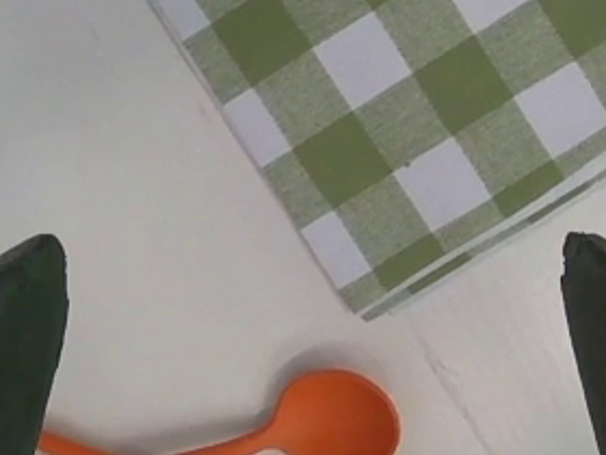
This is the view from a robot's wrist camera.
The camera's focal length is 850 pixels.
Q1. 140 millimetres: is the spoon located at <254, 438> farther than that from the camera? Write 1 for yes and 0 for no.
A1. 1

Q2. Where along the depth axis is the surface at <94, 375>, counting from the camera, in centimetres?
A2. 31.2 centimetres.

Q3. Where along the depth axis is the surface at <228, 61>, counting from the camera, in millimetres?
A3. 285 millimetres.

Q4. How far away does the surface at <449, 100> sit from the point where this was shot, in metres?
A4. 0.283 metres.

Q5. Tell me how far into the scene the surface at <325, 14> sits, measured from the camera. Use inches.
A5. 11.0 inches.

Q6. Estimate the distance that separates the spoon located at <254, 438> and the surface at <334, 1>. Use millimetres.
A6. 155 millimetres.

